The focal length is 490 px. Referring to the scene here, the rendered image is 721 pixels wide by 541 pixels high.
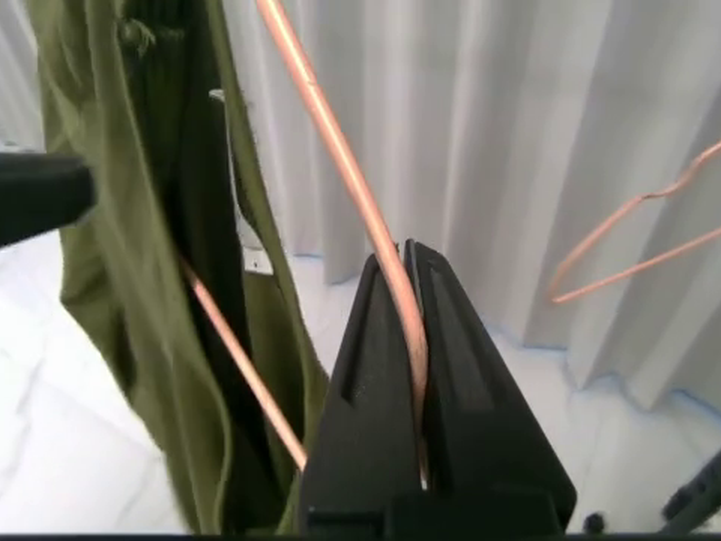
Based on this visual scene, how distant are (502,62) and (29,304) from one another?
5.420 ft

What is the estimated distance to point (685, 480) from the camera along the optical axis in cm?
114.7

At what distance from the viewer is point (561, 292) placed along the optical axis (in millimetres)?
1279

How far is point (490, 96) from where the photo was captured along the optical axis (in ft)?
3.47

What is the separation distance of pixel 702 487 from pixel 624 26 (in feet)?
2.48

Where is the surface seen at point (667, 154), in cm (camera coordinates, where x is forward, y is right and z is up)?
(93.4, 59.6, 22.6)

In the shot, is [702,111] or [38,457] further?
[38,457]

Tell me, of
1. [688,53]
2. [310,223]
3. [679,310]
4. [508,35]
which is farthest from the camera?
[310,223]

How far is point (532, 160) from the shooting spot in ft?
3.65

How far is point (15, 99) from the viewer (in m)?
2.26

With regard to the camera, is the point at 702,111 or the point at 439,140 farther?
the point at 439,140

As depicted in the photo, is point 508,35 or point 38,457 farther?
point 38,457

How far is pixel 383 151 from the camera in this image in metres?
1.33

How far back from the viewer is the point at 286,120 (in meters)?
1.42

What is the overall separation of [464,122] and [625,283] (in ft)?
1.71

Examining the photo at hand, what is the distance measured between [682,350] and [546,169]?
53.4 cm

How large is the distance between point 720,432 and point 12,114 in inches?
121.83

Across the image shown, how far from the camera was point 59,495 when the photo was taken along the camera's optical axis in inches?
45.31

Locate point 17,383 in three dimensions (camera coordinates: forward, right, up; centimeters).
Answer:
(139.4, -99.9, -33.0)

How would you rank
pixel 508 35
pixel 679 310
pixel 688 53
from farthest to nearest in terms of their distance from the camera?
pixel 679 310
pixel 508 35
pixel 688 53

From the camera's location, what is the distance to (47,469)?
1199 mm

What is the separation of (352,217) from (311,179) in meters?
0.17

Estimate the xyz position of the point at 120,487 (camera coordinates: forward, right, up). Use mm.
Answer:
(1166, -583, -527)
